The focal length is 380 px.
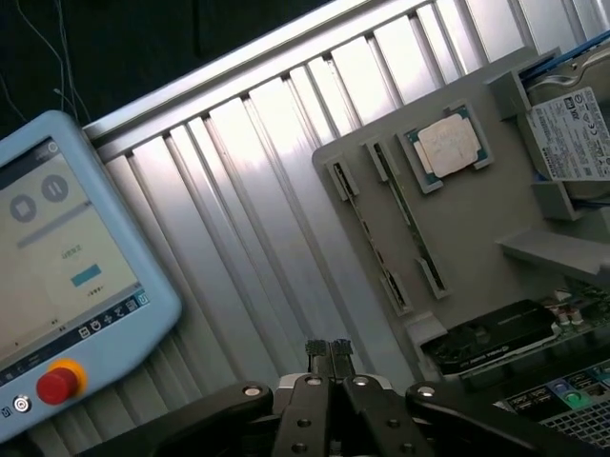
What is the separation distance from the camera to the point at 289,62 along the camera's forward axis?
32.8cm

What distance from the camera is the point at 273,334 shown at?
14.05 inches

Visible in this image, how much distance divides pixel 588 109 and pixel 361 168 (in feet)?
0.528

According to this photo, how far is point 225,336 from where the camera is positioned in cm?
36.0

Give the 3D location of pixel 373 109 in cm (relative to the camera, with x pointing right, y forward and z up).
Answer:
(6.1, 32.8, 10.8)

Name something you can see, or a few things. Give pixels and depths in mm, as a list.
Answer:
- pendant [67, 287]: 329 mm

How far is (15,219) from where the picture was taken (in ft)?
1.068

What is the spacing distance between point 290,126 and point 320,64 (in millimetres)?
59

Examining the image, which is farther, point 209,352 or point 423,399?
point 209,352

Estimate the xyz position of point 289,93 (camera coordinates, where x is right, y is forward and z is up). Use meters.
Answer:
(-0.013, 0.333, 0.124)

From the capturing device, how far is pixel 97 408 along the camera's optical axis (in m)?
0.373

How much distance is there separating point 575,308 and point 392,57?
24.8 cm

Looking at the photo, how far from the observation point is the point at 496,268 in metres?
0.333

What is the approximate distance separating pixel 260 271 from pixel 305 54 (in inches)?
7.80

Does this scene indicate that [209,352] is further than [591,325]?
Yes

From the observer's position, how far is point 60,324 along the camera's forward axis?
332 millimetres

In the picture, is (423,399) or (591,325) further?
(591,325)

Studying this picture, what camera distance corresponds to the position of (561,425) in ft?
0.950
